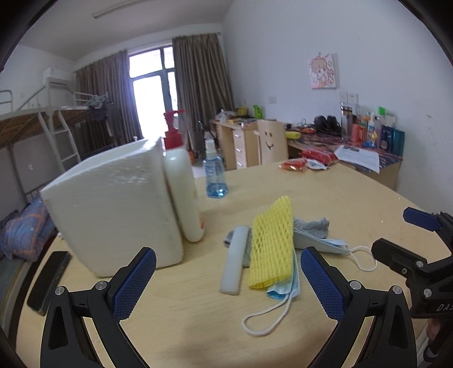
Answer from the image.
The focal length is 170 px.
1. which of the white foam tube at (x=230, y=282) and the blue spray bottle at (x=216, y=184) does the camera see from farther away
blue spray bottle
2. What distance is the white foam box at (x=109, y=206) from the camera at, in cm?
16.3
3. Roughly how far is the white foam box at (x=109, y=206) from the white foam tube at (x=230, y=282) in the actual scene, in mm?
165
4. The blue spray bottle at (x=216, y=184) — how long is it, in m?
0.129
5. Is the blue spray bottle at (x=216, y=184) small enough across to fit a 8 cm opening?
yep
